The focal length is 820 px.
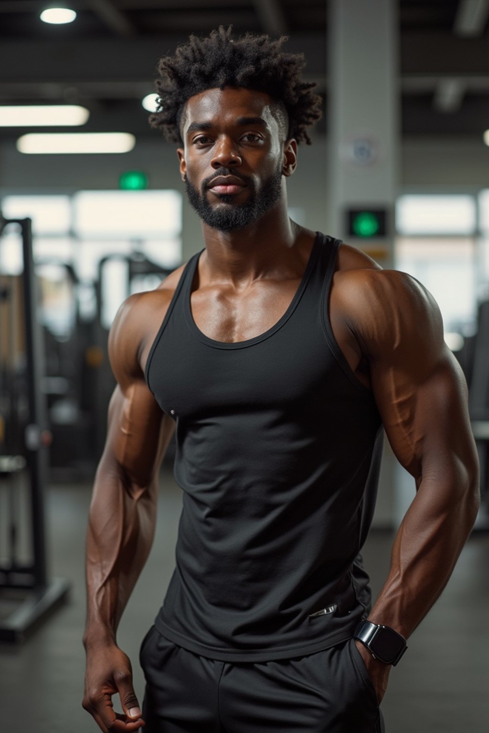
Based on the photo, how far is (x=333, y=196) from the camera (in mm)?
4695

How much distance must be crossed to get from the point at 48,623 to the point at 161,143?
7254mm

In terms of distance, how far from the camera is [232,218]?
1.23 metres

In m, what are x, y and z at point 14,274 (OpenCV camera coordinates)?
(-1.79, -0.72, 6.36)

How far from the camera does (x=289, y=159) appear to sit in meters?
1.32

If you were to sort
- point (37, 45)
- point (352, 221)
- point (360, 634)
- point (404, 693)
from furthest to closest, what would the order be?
1. point (37, 45)
2. point (352, 221)
3. point (404, 693)
4. point (360, 634)

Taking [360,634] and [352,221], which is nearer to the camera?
[360,634]

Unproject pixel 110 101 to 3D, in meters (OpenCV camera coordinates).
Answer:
(-1.42, -2.80, 8.62)

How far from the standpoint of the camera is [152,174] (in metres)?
9.85

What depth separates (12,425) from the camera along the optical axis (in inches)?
151

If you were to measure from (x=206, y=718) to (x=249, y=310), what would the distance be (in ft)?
2.00

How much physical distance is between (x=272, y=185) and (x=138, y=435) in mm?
485

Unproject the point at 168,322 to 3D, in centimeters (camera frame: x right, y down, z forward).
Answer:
(-12, -7, 129)

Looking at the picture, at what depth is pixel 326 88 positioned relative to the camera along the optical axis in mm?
7422

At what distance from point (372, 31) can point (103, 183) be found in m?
5.98

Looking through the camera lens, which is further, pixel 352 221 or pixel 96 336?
pixel 96 336

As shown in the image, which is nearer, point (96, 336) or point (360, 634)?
point (360, 634)

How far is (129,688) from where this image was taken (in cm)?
125

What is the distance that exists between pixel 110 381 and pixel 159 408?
5.45 m

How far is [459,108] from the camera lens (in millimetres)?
8758

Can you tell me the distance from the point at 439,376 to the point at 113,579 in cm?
64

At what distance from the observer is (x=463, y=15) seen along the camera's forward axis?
549 cm

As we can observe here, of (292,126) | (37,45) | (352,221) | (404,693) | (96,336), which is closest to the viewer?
(292,126)
